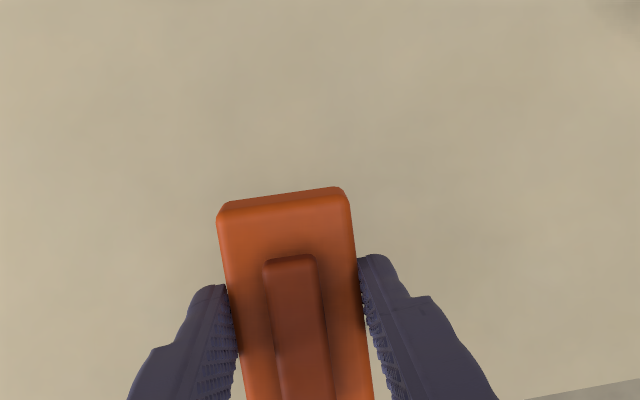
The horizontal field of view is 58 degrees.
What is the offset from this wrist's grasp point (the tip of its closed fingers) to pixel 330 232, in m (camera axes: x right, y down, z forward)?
(0.012, -0.025, -0.015)

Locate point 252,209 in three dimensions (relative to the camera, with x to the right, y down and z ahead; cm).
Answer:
(-2.2, 0.3, 18.8)

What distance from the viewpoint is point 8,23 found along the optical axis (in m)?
0.271

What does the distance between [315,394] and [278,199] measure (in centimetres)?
6.6

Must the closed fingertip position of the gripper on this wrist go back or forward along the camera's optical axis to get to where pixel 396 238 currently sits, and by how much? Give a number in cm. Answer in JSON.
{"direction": "forward", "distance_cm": 9.6}

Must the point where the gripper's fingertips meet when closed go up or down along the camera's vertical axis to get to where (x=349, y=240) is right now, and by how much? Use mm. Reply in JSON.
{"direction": "up", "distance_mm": 23}

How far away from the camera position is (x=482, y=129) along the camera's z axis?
29.2 centimetres

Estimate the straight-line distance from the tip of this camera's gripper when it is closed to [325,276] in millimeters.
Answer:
19

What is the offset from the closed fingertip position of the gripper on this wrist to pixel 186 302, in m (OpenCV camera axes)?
(-0.062, 0.018, 0.097)

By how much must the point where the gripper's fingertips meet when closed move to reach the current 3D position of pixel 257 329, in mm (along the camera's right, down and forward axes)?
(-13, 8, -10)

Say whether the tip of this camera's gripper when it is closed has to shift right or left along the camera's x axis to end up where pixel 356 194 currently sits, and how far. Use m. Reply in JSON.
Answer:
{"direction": "right", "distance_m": 0.027}

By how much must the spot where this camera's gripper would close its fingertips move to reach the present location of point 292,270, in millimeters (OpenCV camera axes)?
(0, -14, -24)

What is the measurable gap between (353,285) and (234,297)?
40 millimetres

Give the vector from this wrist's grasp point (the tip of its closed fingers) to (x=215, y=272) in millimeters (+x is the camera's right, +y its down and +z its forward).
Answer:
(-46, 2, 94)

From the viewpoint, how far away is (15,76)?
275 mm

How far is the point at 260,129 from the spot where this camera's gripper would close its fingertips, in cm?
11.0

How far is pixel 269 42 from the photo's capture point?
0.278 m

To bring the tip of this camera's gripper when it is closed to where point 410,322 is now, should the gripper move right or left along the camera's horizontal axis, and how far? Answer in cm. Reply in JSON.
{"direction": "right", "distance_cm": 3.1}

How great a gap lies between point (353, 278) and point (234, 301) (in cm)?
4.1

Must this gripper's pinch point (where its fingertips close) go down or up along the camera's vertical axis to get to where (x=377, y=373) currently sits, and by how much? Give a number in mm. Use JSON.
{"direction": "down", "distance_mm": 59}
